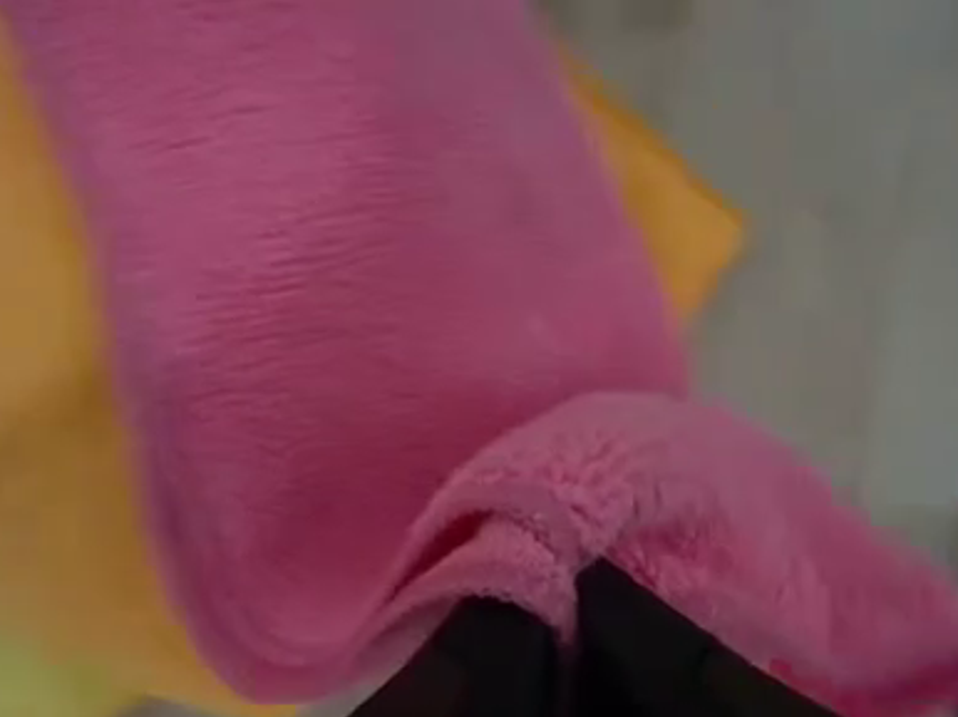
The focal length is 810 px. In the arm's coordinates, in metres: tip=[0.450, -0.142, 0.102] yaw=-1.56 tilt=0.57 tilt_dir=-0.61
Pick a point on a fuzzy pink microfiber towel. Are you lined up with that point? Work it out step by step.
Fuzzy pink microfiber towel: pixel (420, 432)
Going straight down, the gripper lands at: (434, 567)
Offset right in the image ≈ -0.004 m
Offset up in the image ≈ 0.027 m
Image right, in the arm's axes = (cos(yaw), sin(yaw)) = (cos(-1.56), sin(-1.56)) = (0.011, -1.000)
Image up, in the arm's axes = (-sin(yaw), cos(yaw)) = (1.000, 0.011)
Move = offset right × image right + offset up × image up = -0.004 × (0.011, -1.000) + 0.027 × (1.000, 0.011) = (0.027, 0.004) m
New position = tip + move = (0.450, -0.142) + (0.027, 0.004) = (0.477, -0.138) m
Distance to move = √(0.027² + 0.004²) = 0.027 m
Lined up (within 0.02 m)? 0.027 ≥ 0.02, so no
